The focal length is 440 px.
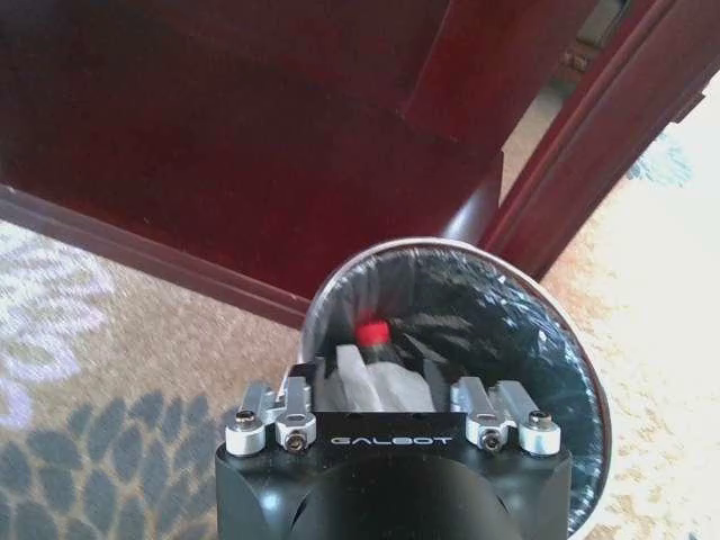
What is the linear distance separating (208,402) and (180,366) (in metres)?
0.06

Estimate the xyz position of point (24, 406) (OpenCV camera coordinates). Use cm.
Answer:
(-34.7, 14.0, 45.4)

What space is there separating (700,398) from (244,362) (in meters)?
0.72

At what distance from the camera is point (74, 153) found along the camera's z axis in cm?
55.6

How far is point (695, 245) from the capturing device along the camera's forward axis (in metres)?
0.94

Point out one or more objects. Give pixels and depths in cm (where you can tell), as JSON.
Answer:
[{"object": "crushed clear bottle", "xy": [375, 350]}, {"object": "trash bin", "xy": [473, 339], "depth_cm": 42.4}]

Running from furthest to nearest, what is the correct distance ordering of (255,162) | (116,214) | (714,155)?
(714,155), (255,162), (116,214)

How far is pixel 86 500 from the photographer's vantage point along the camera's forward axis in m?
0.42

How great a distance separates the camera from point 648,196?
1.01 m

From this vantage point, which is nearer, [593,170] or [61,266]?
[593,170]

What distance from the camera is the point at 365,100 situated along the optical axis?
30.00 inches

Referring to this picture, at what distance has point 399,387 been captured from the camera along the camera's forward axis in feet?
1.35

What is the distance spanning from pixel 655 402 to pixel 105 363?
782 millimetres

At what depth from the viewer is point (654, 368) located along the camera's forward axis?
71.6 cm

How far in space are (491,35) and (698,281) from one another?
2.156ft

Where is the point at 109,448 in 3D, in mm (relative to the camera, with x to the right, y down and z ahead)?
(-256, 183, 452)

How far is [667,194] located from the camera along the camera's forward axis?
103.7cm

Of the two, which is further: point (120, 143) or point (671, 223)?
point (671, 223)
